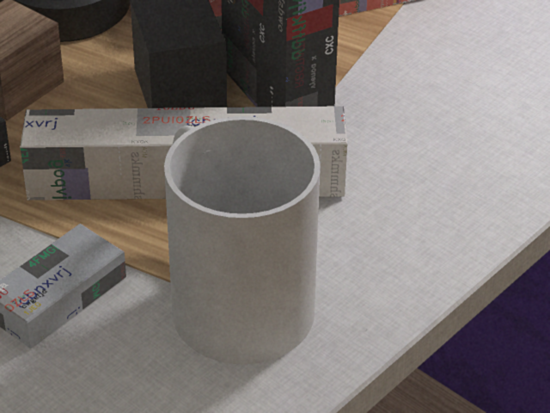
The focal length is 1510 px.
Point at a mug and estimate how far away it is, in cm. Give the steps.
Pixel: (244, 257)
Edges: (242, 116), (242, 363)
Apparent size = 363 - 116 = 247 px
True size ≈ 13.8 cm
Depth = focal length · true size / apparent size = 1510 · 13.8 / 247 = 84.4 cm
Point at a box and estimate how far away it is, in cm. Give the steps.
Pixel: (58, 284)
Edges: (36, 254), (79, 312)
Apparent size = √((79 - 36)² + (312 - 254)²) = 72 px
True size ≈ 4.2 cm
Depth = focal length · true size / apparent size = 1510 · 4.2 / 72 = 88.1 cm
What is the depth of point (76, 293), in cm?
86.8
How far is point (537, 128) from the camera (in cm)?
101.0
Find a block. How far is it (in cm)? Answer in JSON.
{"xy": [179, 53], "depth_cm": 97.4}
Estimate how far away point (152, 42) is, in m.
0.975
